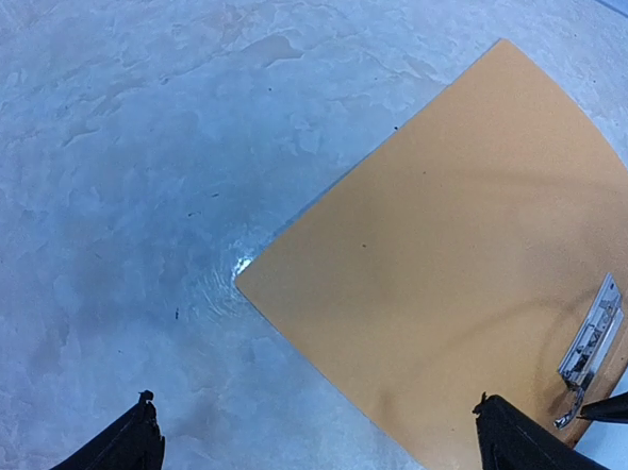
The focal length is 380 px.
Query: For this image, determine the depth of the spot at pixel (91, 206). Round it. Tell me briefly.
Result: 20 centimeters or so.
Query: What's the as-the-crow-flies distance from the spot at pixel (89, 80) to the spot at pixel (412, 433)? Round it. Tell me briefly.
Result: It comes to 32 centimeters.
Query: Looking at this photo, is the spot at pixel (378, 207) farther from the camera than the spot at pixel (176, 396)? (yes/no)
Result: Yes.
Query: How far into the scene is the spot at pixel (461, 34), counting from the camera? Round it. Tell me briefly.
Result: It's about 28 centimeters away.
Query: The spot at pixel (412, 433) is how far from the camera? Round it. Tell me briefly.
Result: Looks like 20 centimeters.
Query: Determine whether the spot at pixel (118, 1) is located at a distance greater than 40 centimeters from the camera. (yes/no)
Result: No.
